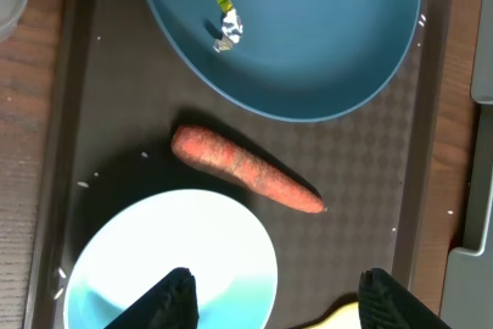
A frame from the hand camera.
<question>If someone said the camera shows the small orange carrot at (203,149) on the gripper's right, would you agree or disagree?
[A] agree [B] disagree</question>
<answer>B</answer>
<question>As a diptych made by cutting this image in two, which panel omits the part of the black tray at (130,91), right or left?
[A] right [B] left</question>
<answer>A</answer>
